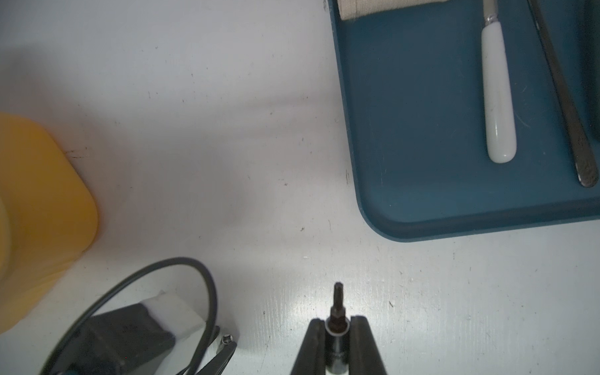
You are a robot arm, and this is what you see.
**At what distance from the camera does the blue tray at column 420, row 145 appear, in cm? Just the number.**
16.3

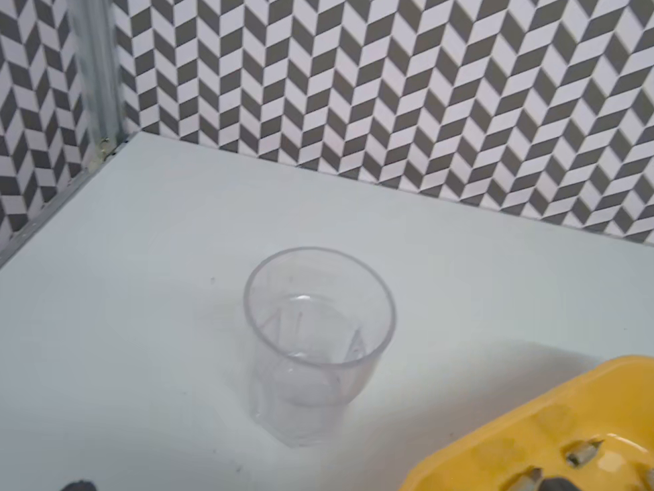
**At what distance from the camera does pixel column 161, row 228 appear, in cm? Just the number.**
39.8

